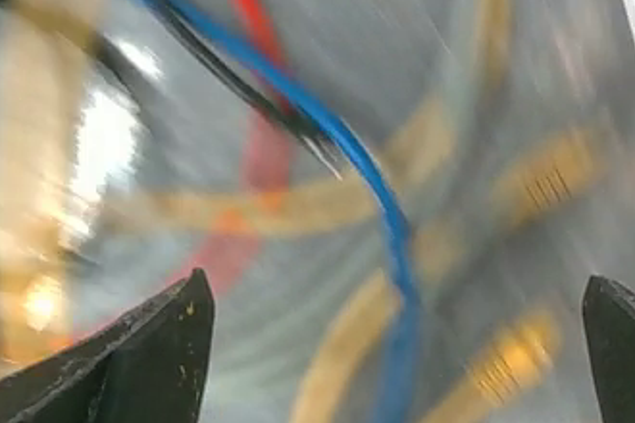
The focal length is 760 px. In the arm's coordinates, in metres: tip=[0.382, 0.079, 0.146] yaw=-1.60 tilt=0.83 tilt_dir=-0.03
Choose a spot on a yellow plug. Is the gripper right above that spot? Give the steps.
Yellow plug: at (512, 366)
Going straight down, the gripper lands at: (400, 236)
Offset right in the image ≈ 0.041 m
Offset up in the image ≈ -0.050 m
Image right, in the arm's axes = (cos(yaw), sin(yaw)) = (cos(-1.60), sin(-1.60)) = (-0.029, -1.000)
Image up, in the arm's axes = (-sin(yaw), cos(yaw)) = (1.000, -0.029)
Move = offset right × image right + offset up × image up = 0.041 × (-0.029, -1.000) + (-0.050) × (1.000, -0.029) = (-0.051, -0.040) m
Target = tip + move = (0.382, 0.079) + (-0.051, -0.040) = (0.331, 0.039) m
Distance to move = √((-0.051)² + (-0.040)²) = 0.065 m
Lined up (within 0.02 m)? 0.065 ≥ 0.02, so no
